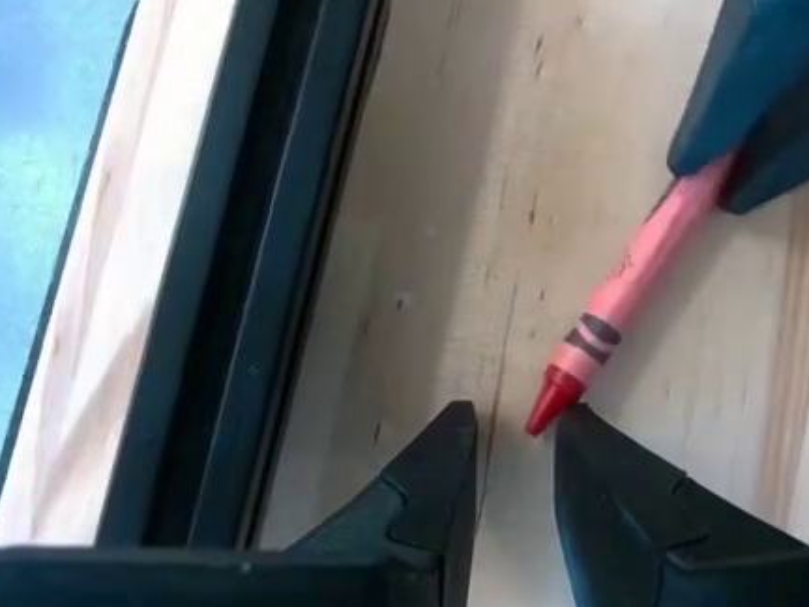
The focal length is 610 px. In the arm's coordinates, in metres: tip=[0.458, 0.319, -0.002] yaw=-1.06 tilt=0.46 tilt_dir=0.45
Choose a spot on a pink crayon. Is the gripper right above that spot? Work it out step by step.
Pink crayon: at (596, 334)
Spot straight below the gripper: (516, 433)
Offset right in the image ≈ 0.013 m
Offset up in the image ≈ 0.017 m
Image right, in the arm's axes = (cos(yaw), sin(yaw)) = (cos(-1.06), sin(-1.06)) = (0.489, -0.872)
Image up, in the arm's axes = (-sin(yaw), cos(yaw)) = (0.872, 0.489)
Move = offset right · image right + offset up · image up = 0.013 · (0.489, -0.872) + 0.017 · (0.872, 0.489) = (0.021, -0.003) m
Goal = tip + move = (0.458, 0.319) + (0.021, -0.003) = (0.479, 0.316) m
Length of the move = √(0.021² + (-0.003)²) = 0.021 m
Lined up (within 0.02 m)? 0.021 ≥ 0.02, so no
